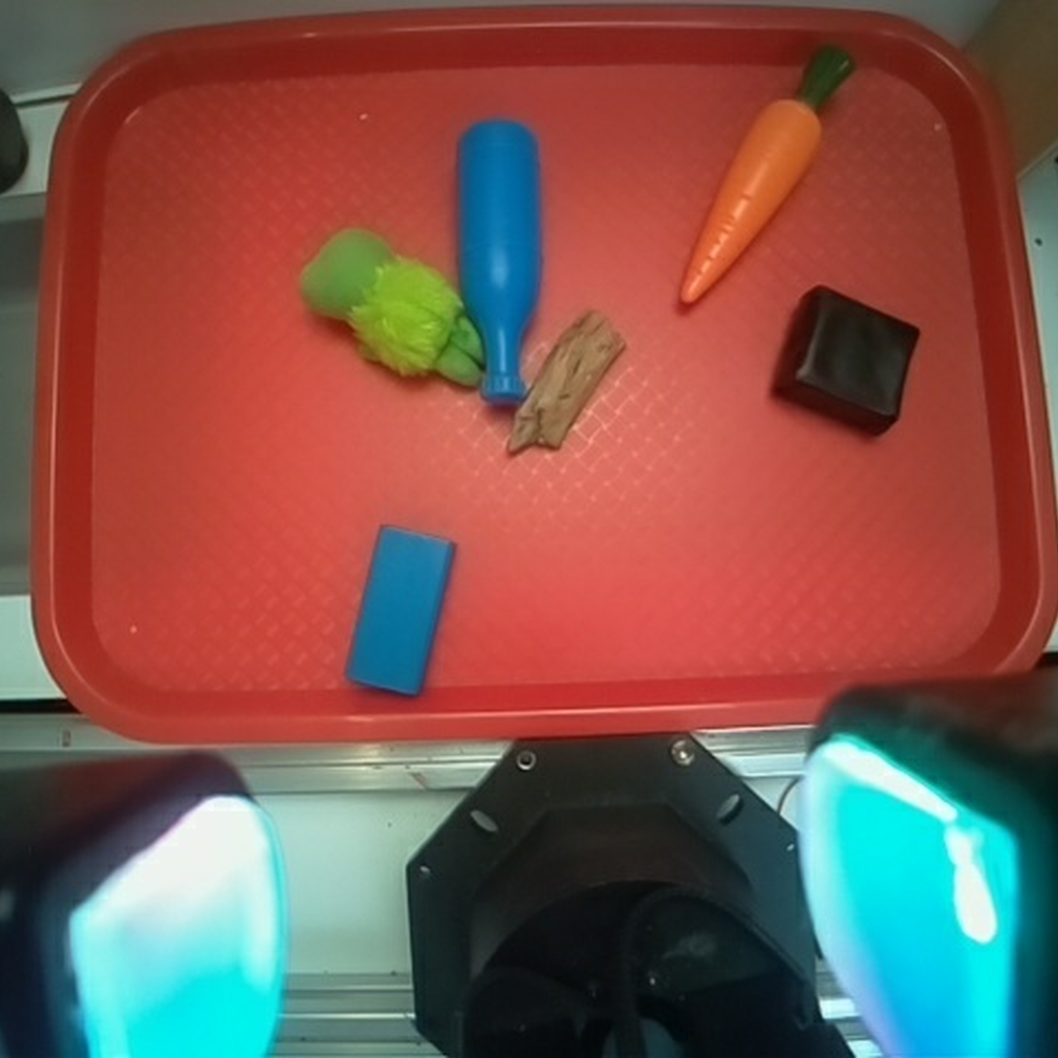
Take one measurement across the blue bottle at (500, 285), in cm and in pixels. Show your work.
Actual span ~ 10.9 cm
Edge pixels: (500, 120), (500, 404)
Span in pixels = 404 - 120 = 284 px
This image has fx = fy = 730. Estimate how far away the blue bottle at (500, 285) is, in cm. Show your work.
Distance = focal length * actual span / span in pixels = 730 * 10.9 / 284 = 28.0 cm
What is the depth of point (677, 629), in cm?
28.0
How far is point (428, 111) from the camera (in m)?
0.294
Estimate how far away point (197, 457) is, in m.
0.281
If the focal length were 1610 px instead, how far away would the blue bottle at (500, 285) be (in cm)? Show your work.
Distance = focal length * actual span / span in pixels = 1610 * 10.9 / 284 = 61.8 cm
